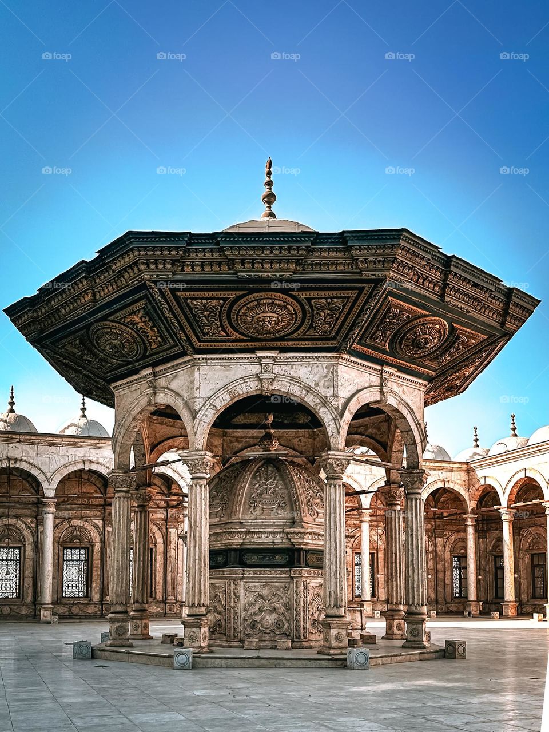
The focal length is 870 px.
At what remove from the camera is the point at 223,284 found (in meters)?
11.7

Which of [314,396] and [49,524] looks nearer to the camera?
[314,396]

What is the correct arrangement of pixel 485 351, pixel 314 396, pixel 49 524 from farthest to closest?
1. pixel 49 524
2. pixel 485 351
3. pixel 314 396

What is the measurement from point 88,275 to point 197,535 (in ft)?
13.0

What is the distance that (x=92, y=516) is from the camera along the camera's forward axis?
3259 centimetres

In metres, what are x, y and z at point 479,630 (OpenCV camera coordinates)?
(5.53, 7.13, 23.36)

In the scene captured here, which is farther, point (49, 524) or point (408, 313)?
point (49, 524)

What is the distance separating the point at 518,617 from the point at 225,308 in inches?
1018

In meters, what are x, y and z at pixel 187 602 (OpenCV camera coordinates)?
(-1.19, 3.26, 11.93)

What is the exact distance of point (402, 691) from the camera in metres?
9.02

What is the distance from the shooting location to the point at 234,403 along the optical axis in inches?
609

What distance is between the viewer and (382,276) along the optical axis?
11.6 meters

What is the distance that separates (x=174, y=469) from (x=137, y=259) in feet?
69.7

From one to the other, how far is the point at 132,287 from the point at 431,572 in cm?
2827

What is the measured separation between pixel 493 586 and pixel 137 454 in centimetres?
2509

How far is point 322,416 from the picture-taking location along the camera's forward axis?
12.3m

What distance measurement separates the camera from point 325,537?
475 inches

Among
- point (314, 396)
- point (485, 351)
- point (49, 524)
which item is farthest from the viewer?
point (49, 524)

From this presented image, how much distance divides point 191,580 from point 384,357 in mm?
4367

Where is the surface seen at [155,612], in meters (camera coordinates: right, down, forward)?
(-4.36, 9.04, 31.83)

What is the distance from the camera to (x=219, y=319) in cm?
1220

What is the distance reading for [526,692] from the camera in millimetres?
9047

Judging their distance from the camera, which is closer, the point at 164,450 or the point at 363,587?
the point at 164,450
